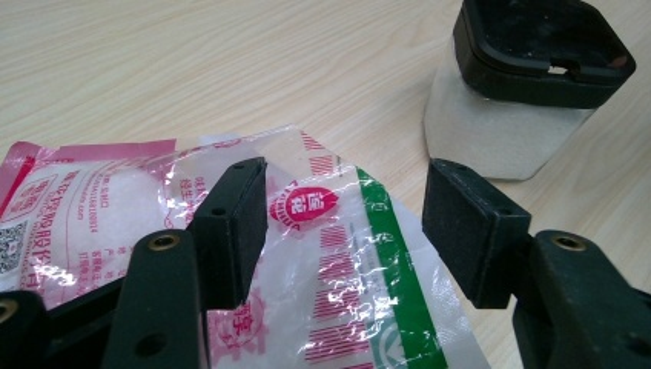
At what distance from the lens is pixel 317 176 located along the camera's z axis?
6.04 inches

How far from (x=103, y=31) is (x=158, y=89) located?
10.5 cm

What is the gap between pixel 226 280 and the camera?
0.076 m

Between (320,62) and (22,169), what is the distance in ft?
0.715

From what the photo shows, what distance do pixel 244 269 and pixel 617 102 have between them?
341 mm

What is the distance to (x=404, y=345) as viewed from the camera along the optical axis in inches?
4.23

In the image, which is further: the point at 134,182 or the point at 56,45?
the point at 56,45

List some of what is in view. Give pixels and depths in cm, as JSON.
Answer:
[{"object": "bag", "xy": [99, 208], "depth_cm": 14.4}]

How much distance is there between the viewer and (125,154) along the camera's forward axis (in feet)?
0.658

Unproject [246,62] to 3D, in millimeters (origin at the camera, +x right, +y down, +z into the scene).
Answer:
(-67, -104, 282)

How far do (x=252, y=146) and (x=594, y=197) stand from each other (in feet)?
0.729

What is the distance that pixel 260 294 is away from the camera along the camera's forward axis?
0.129 metres

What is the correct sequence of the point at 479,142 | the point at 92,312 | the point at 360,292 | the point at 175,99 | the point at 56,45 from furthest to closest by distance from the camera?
the point at 56,45, the point at 175,99, the point at 479,142, the point at 360,292, the point at 92,312

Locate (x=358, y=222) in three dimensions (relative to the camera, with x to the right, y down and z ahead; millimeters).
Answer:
(14, 15, 139)

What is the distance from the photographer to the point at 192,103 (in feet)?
0.816

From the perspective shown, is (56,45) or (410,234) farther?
(56,45)

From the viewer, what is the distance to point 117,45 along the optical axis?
287 millimetres

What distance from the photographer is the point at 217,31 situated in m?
0.306
